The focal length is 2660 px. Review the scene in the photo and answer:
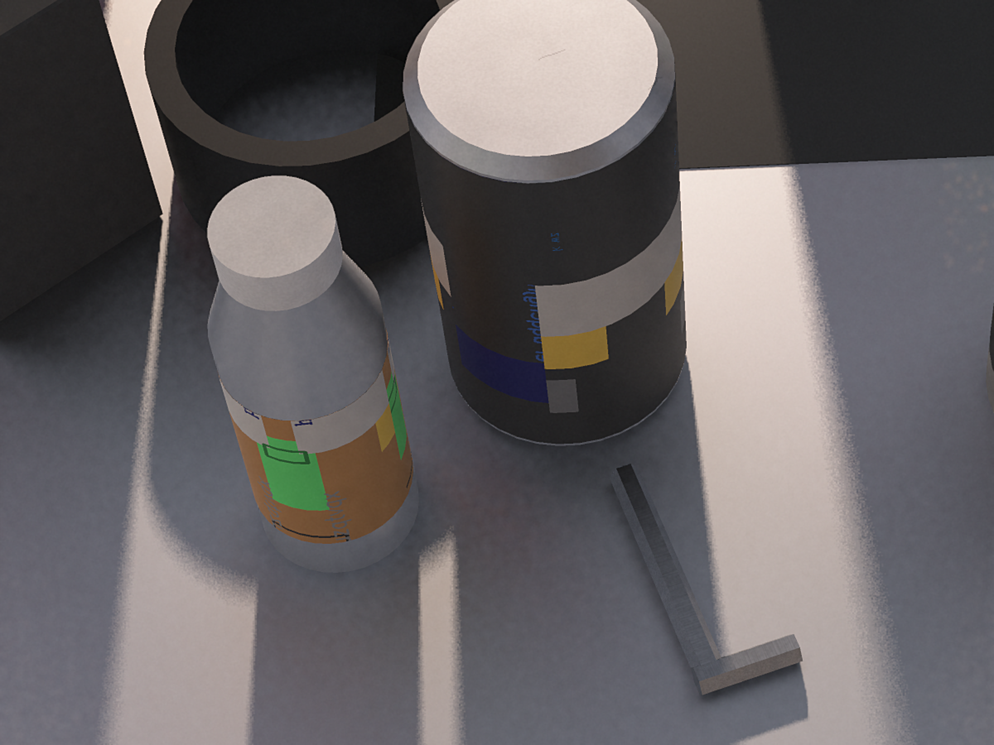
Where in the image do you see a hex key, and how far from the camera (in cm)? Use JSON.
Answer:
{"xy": [684, 601], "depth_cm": 68.3}

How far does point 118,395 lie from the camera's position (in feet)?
2.442

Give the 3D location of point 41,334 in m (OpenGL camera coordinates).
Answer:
(-0.130, 0.011, -0.759)

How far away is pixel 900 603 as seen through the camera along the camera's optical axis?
686mm

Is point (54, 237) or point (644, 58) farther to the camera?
point (54, 237)

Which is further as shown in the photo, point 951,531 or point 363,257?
point 363,257

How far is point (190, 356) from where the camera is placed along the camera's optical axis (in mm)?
750

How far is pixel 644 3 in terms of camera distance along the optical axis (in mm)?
811

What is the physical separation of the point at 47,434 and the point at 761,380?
0.198 m

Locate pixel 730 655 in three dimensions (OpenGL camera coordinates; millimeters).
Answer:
(59, -72, -674)

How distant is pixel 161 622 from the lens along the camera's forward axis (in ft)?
2.300

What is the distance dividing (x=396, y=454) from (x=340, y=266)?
73 millimetres

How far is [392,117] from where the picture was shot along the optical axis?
2.396 ft

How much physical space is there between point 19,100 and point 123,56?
0.112m

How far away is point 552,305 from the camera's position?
665 mm

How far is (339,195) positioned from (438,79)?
0.103 meters

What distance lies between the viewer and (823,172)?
769mm

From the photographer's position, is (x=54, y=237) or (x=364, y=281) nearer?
(x=364, y=281)
